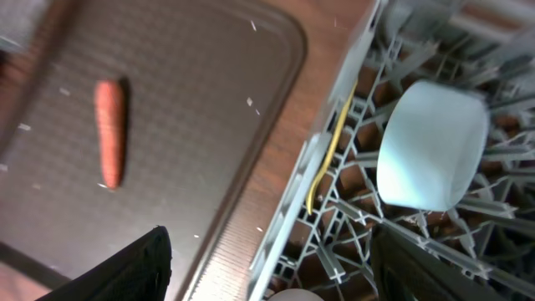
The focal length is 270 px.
What's the approach distance from the fingertips to the pale upturned bowl at (430, 145) in cm?
=> 11.3
Should the TCP slide left or right to align with the pale upturned bowl at (430, 145)?
=> right
